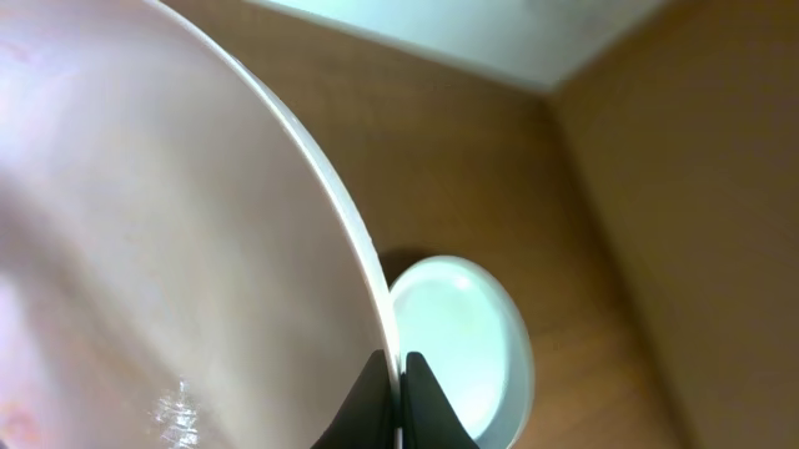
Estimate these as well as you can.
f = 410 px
fingertip move to the pale pink plate at x=164, y=237 (L/R, U/D, F/B) ... Left by 67 mm; up by 19 mm; forward by 33 mm.
